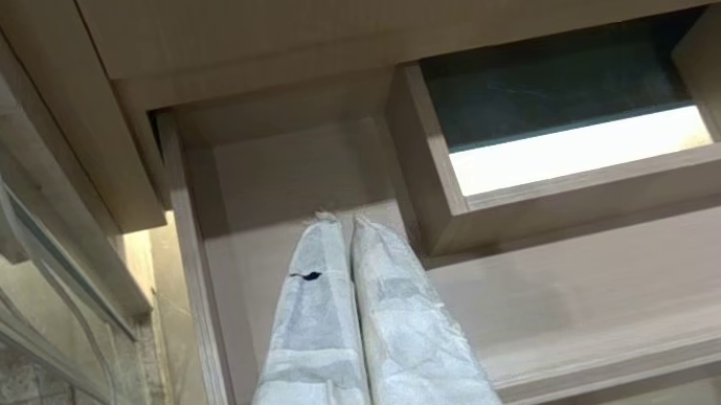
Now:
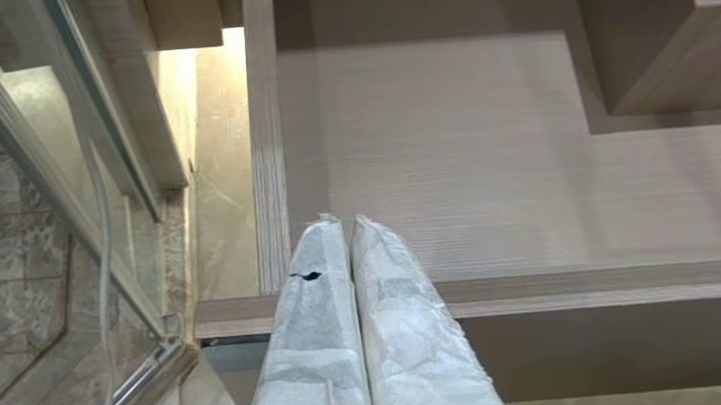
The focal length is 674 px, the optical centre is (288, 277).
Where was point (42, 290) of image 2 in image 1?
[55, 403]
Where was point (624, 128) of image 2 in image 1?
[441, 264]
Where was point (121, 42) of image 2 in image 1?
[97, 250]
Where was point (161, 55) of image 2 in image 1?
[124, 238]
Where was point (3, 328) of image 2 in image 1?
out of view
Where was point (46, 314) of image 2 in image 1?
out of view
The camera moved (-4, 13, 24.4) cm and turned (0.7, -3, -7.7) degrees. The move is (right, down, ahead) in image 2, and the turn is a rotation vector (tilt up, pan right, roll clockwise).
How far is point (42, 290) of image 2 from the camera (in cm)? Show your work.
Same point in image 1: (55, 403)
Lens distortion: small
Without the rotation = (55, 403) rotated by (-0.7, 3, 7.7) degrees = (78, 380)
Shift in y = 380 - 290 = 90 px
Pixels from centre = 380 - 277 = 103 px
Depth = (focal length × move down - pixels from centre × move ahead) / shift = (674 × 13 - 103 × 24.4) / 90 = (8762 - 2513.2) / 90 = 6248.8 / 90 = 69.4 cm
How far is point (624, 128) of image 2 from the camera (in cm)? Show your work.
Same point in image 1: (441, 264)
Lens distortion: small
Without the rotation = (441, 264) rotated by (-0.7, 3, 7.7) degrees = (478, 295)
Shift in y = 295 - 128 = 167 px
Pixels from centre = 295 - 277 = 18 px
Depth = (focal length × move down - pixels from centre × move ahead) / shift = (674 × 13 - 18 × 24.4) / 167 = (8762 - 439.2) / 167 = 8322.8 / 167 = 49.8 cm
